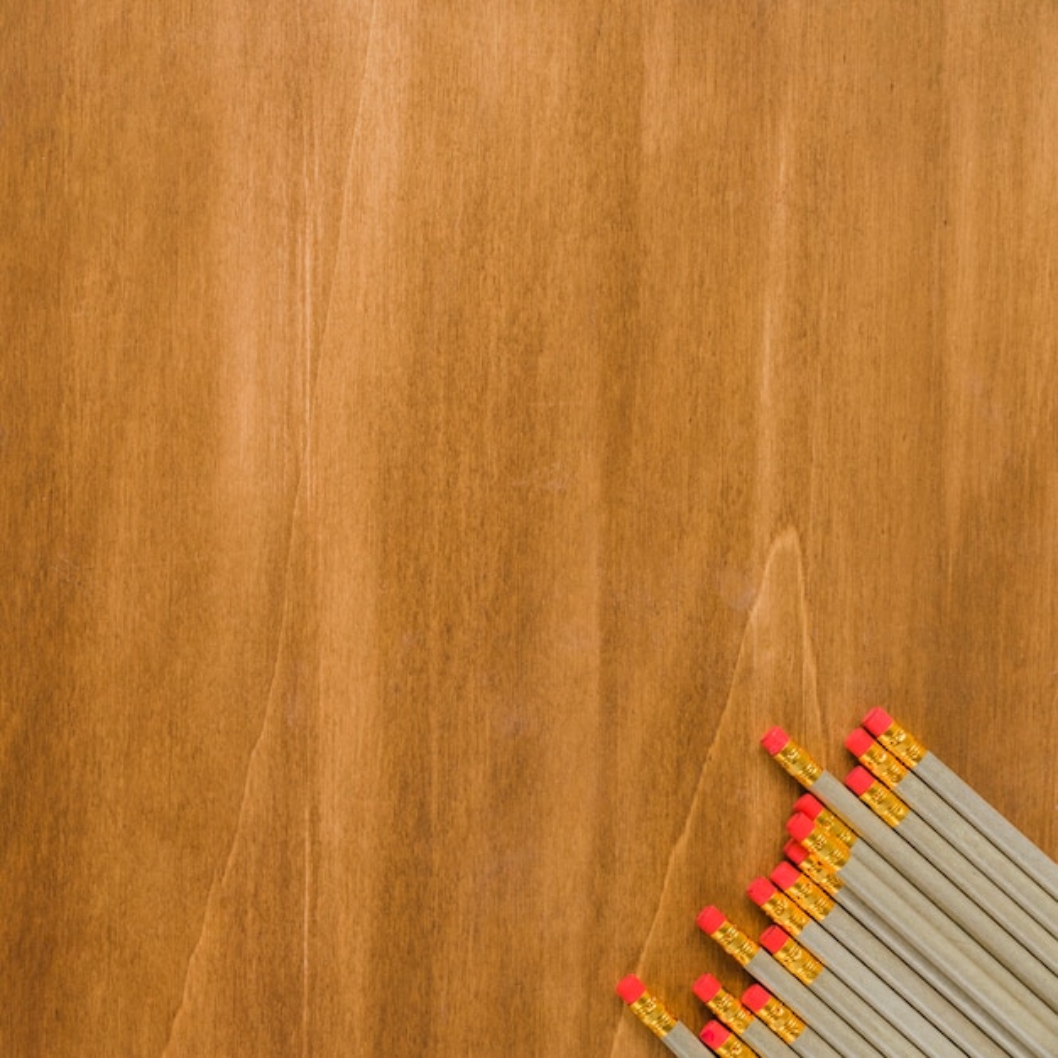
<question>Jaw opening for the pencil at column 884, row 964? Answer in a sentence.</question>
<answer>It measures about 0.008 m.</answer>
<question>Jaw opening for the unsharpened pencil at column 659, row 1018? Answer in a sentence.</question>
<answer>It measures about 0.007 m.</answer>
